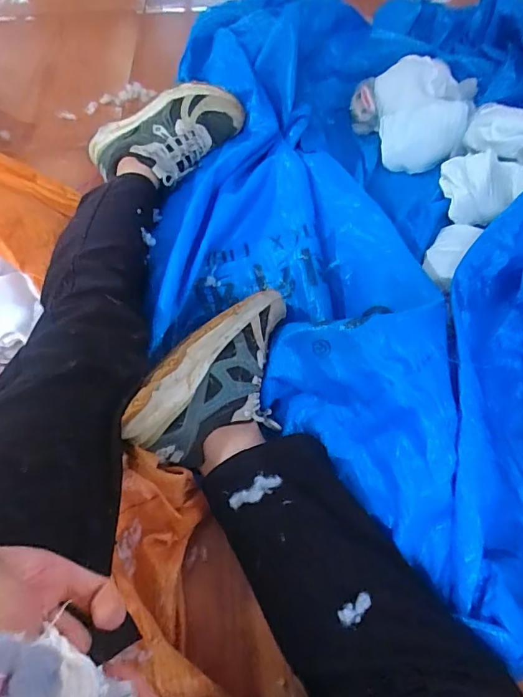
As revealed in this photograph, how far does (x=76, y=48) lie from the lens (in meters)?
1.26

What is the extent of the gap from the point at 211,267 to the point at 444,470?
0.42 meters

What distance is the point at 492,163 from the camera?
25.90 inches

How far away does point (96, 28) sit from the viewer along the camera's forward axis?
1234 mm

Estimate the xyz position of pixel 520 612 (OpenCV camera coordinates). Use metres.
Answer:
(0.239, 0.243, 0.429)

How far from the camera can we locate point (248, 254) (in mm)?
710

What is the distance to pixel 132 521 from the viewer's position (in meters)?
0.50

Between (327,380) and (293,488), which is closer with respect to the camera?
(293,488)

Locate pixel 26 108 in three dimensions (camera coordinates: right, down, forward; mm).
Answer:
(-594, -607, 1176)

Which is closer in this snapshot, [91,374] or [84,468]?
[84,468]

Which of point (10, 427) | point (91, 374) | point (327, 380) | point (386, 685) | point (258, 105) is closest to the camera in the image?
point (386, 685)

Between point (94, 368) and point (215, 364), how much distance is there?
5.35 inches

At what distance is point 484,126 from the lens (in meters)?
0.67

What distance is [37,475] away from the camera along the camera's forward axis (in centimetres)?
42.0

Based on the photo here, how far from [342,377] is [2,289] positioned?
50.0 centimetres

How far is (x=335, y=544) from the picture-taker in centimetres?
44.2

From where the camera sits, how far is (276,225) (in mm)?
707

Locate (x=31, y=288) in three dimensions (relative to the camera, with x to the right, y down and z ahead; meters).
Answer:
(-0.327, -0.086, 0.662)

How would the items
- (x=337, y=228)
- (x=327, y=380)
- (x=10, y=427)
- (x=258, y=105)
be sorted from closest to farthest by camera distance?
(x=10, y=427)
(x=327, y=380)
(x=337, y=228)
(x=258, y=105)

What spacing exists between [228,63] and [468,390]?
2.340 ft

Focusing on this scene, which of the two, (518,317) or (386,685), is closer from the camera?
(386,685)

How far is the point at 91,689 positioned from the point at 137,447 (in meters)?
0.30

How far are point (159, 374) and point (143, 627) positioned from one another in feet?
0.78
